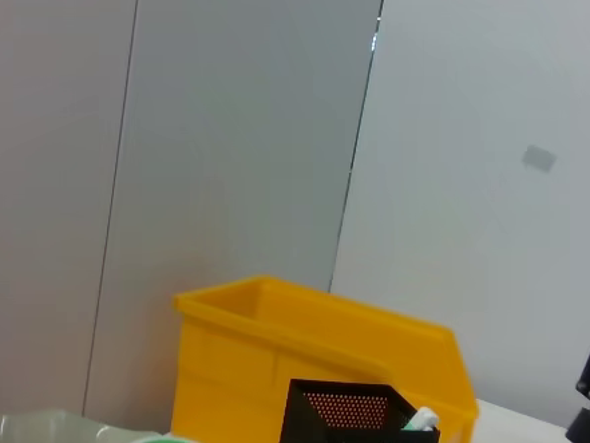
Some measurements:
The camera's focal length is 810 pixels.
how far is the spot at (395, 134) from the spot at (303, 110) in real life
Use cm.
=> 15.8
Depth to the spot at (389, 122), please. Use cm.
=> 93.6
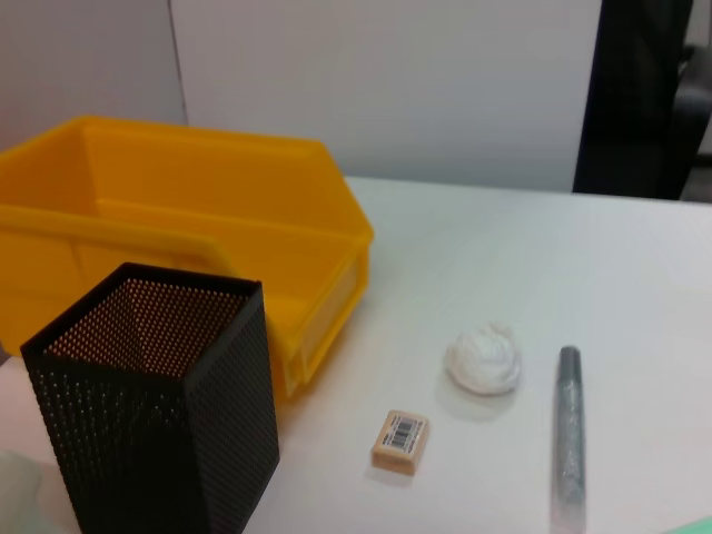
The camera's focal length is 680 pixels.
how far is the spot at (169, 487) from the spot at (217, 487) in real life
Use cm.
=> 1.9
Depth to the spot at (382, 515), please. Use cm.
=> 32.1
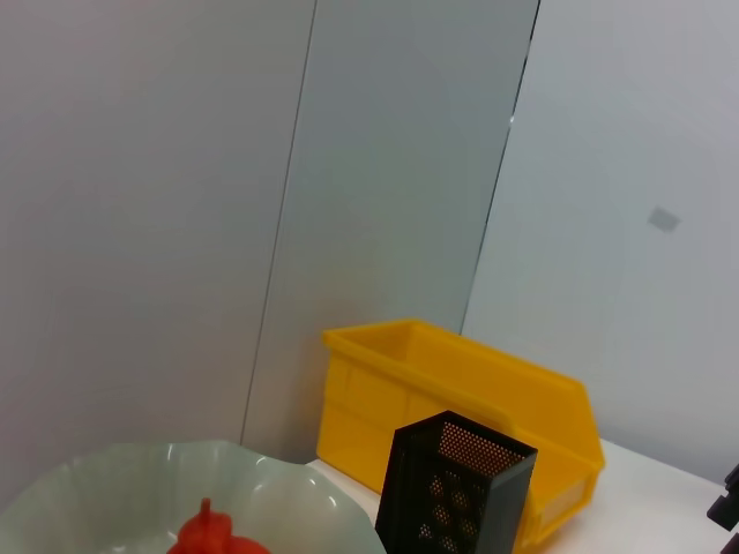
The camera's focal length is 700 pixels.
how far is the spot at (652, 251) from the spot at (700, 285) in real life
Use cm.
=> 6.3
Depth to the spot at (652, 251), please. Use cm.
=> 82.4
